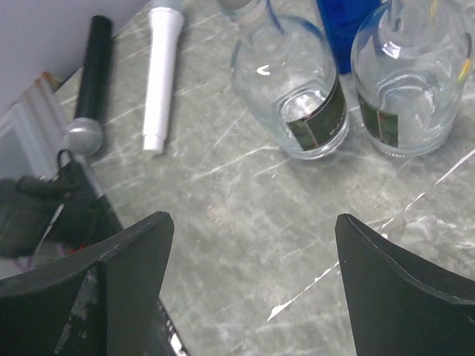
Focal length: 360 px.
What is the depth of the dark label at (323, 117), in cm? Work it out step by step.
True size ≈ 6.0 cm
Edges: (297, 142), (344, 99)
Size in pixels = √((344 − 297)² + (142 − 99)²) = 64 px
Distance from the camera = focal length × true size ÷ size in pixels = 360 × 6.0 ÷ 64 = 33.8 cm
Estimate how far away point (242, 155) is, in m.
0.452
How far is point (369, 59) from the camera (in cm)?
28.0
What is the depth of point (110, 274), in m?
0.094
